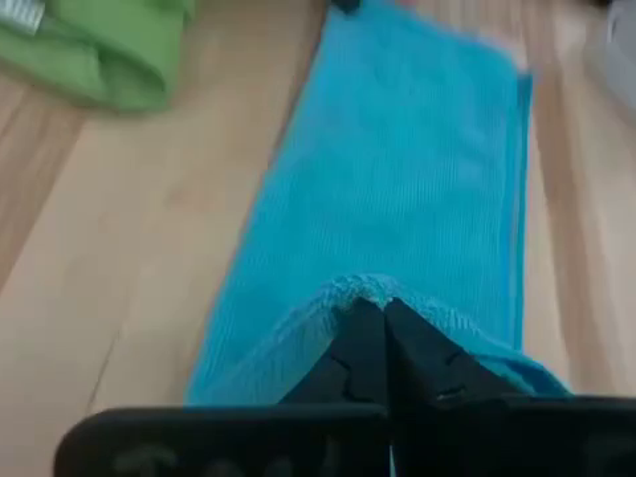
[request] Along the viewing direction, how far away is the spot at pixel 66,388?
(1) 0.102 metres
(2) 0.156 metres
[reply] 2
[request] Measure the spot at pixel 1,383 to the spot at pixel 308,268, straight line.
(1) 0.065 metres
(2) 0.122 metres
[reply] 2
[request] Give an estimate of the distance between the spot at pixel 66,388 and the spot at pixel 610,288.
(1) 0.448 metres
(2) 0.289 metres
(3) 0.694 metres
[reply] 2
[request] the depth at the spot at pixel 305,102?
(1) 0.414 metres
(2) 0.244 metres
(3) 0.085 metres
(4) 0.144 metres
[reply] 2
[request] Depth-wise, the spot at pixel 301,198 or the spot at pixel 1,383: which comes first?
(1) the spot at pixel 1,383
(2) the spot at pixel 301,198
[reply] 1
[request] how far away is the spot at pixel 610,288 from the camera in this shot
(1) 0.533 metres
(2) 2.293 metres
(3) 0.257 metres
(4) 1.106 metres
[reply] 3
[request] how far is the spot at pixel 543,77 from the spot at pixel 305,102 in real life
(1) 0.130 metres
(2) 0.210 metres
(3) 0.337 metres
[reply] 2
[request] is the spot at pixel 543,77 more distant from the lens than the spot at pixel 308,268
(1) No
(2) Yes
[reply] 2
